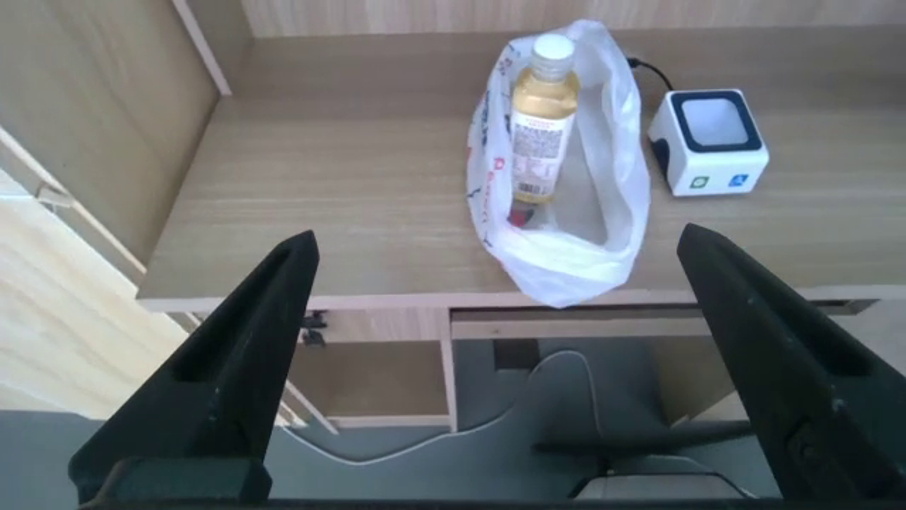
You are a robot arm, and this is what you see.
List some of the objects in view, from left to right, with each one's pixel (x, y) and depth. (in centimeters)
- clear plastic bottle: [545, 94], 42.8 cm
- white plastic bag: [586, 244], 40.0 cm

